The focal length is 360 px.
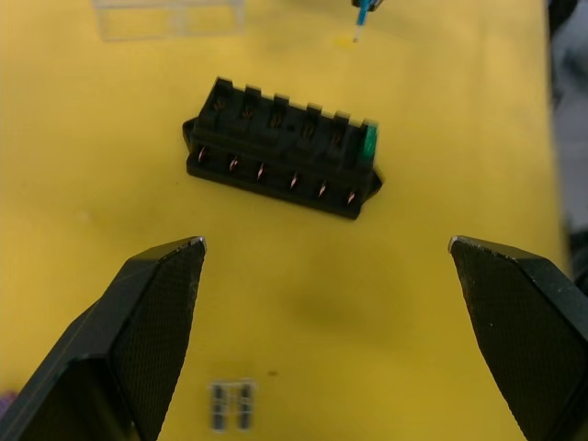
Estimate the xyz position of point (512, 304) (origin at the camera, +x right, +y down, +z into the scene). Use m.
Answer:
(0.045, 0.018, 0.074)

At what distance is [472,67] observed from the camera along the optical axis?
286mm

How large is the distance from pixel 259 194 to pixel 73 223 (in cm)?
8.9

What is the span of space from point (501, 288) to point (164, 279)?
71mm

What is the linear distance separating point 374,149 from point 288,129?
43 millimetres

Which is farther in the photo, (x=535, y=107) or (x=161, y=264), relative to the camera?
(x=535, y=107)

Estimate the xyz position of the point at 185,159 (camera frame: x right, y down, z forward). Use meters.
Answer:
(-0.059, -0.032, 0.198)

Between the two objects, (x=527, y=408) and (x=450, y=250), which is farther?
(x=450, y=250)

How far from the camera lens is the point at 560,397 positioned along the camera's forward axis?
0.062 m

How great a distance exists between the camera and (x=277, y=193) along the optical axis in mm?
182

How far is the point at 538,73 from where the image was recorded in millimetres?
300

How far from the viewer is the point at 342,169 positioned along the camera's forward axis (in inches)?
6.77

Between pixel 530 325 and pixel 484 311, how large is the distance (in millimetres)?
14

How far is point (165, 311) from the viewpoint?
74 mm

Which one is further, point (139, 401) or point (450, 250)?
point (450, 250)

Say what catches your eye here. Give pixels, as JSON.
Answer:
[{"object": "clear cover", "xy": [171, 16]}]

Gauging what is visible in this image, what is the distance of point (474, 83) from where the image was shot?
27.6 centimetres

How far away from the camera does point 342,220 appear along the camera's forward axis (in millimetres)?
193
